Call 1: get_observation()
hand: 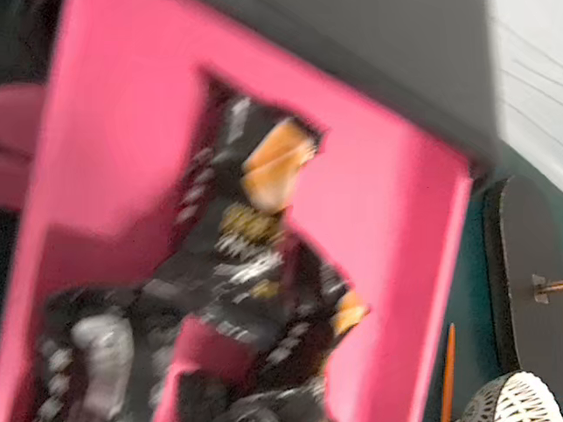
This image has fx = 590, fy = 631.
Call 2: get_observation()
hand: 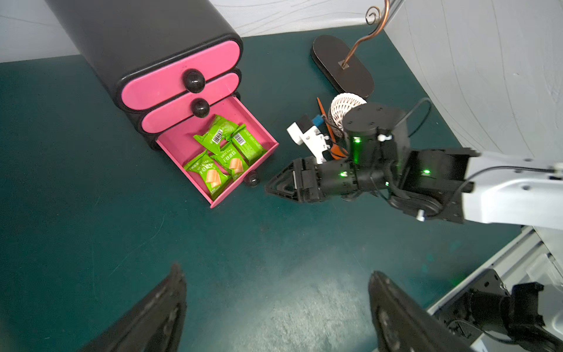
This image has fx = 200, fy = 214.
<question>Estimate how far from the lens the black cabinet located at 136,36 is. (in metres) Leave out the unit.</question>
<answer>0.246</answer>
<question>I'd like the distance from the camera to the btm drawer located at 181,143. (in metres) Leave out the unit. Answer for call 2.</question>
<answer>0.376</answer>
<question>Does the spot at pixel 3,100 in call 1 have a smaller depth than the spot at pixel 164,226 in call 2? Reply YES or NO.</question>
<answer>YES.</answer>
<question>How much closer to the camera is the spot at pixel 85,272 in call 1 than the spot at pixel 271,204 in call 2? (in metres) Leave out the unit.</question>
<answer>0.213</answer>
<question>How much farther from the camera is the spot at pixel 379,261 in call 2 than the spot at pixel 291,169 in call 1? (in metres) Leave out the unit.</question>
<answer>0.201</answer>
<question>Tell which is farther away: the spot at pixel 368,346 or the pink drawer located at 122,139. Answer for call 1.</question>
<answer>spot at pixel 368,346</answer>
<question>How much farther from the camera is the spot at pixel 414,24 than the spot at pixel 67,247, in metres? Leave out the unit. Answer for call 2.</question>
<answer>0.314</answer>
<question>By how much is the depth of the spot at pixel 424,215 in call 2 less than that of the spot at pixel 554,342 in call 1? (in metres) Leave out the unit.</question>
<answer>0.342</answer>
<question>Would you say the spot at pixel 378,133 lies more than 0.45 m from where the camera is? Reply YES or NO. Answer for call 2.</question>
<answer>NO.</answer>
